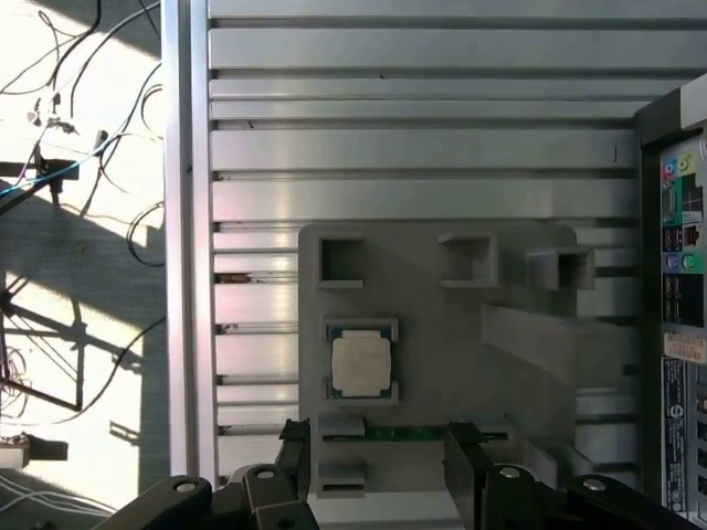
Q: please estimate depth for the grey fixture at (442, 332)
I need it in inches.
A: 13.3 in
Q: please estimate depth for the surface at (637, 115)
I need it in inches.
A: 13.1 in
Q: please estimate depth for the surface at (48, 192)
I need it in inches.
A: 44.7 in
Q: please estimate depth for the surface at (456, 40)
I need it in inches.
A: 13.4 in
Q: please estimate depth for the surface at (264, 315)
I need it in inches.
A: 13.3 in
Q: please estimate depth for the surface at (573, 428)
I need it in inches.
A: 13.5 in
